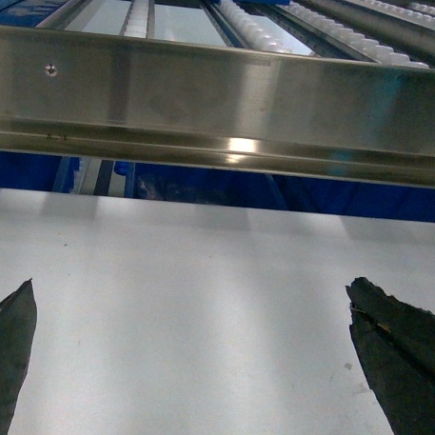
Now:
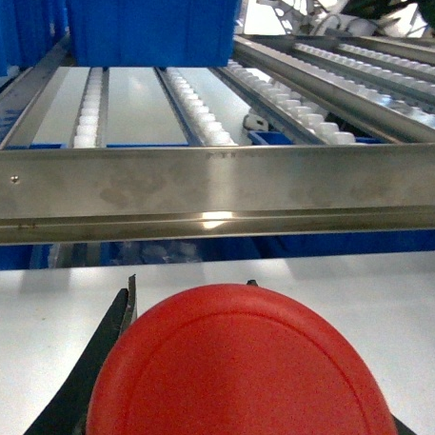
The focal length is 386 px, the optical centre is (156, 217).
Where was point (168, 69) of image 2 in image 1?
[223, 0]
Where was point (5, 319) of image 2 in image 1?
[23, 240]
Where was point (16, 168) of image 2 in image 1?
[54, 55]
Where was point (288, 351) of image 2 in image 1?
on the gripper
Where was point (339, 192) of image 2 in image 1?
[431, 135]
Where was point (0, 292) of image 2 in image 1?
[20, 212]
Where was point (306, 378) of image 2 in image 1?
on the gripper
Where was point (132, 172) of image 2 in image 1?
[191, 77]
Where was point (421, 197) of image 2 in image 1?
out of view
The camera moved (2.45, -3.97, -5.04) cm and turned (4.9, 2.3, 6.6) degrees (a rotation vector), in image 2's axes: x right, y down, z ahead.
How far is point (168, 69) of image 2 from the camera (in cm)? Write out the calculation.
Match in image 1: (223, 0)
Lens distortion: small
Corrected for the turn = (223, 0) rotated by (-4.9, -2.3, -6.6) degrees = (182, 37)
Disparity in y = 37 - 69 = -32 px
Pixels from centre = 37 - 217 = -180 px
Depth = (focal length * move down - pixels from centre * move ahead) / disparity = (386 * (-3.97) - (-180) * (-5.04)) / (-32) = (-1532.42 - 907.2) / (-32) = -2439.62 / (-32) = 76.2 cm
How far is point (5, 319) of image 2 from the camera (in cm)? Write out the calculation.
Match in image 1: (23, 240)
Lens distortion: small
Corrected for the turn = (23, 240) rotated by (-4.9, -2.3, -6.6) degrees = (9, 290)
Disparity in y = 290 - 319 = -29 px
Pixels from centre = 290 - 217 = 73 px
Depth = (focal length * move down - pixels from centre * move ahead) / disparity = (386 * (-3.97) - 73 * (-5.04)) / (-29) = (-1532.42 - (-367.92)) / (-29) = -1164.5 / (-29) = 40.2 cm
